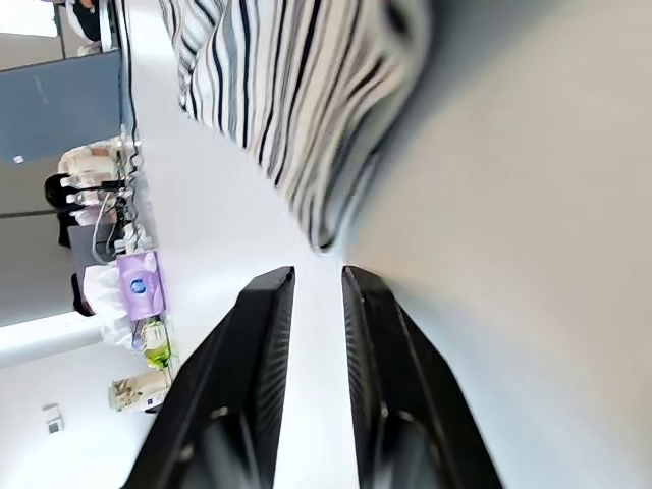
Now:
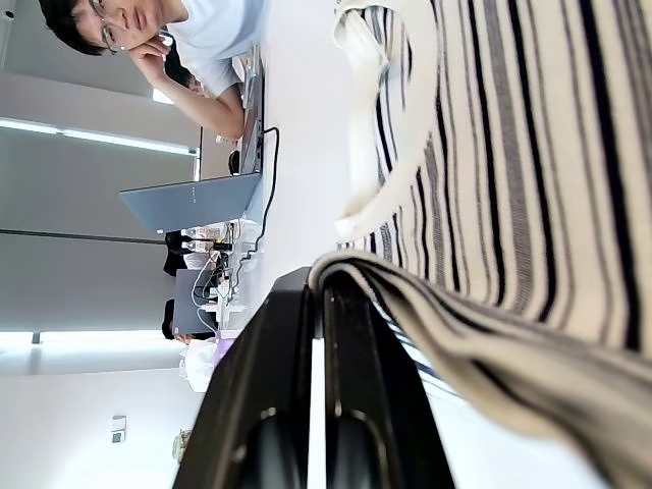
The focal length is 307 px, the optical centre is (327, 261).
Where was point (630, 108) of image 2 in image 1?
out of view
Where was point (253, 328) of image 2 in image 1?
on the gripper
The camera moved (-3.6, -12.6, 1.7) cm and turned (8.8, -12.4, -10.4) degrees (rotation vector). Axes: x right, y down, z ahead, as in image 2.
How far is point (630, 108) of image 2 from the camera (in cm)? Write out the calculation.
Match in image 1: out of view, so can't triangulate
Depth ≈ 9.3 cm
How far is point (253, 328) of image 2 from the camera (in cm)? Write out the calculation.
Match in image 1: it moves with the camera, so can't triangulate
Depth ≈ 6.8 cm
